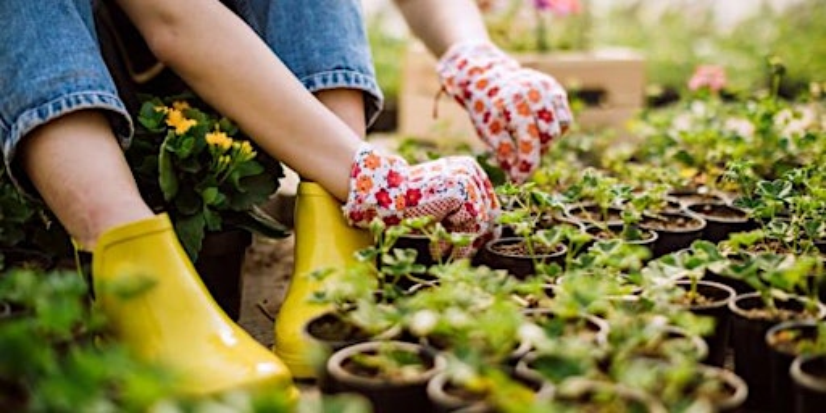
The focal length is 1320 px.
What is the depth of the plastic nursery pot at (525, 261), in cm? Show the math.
Edges: (479, 252), (564, 265)
True size ≈ 11.2 cm
Apparent size = √((564 − 479)² + (265 − 252)²) = 86 px
Depth = focal length × true size / apparent size = 1320 × 11.2 / 86 = 171.9 cm
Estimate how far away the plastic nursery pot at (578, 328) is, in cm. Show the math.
Edges: (524, 309), (608, 335)
True size ≈ 9.0 cm
Apparent size = √((608 − 524)² + (335 − 309)²) = 88 px
Depth = focal length × true size / apparent size = 1320 × 9.0 / 88 = 135.0 cm
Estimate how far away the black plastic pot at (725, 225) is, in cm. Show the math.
Edges: (687, 207), (755, 225)
True size ≈ 10.3 cm
Apparent size = √((755 − 687)² + (225 − 207)²) = 70 px
Depth = focal length × true size / apparent size = 1320 × 10.3 / 70 = 194.2 cm
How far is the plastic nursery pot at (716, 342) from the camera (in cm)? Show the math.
Edges: (706, 280), (706, 363)
True size ≈ 9.3 cm
Apparent size = 363 − 280 = 83 px
Depth = focal length × true size / apparent size = 1320 × 9.3 / 83 = 147.9 cm
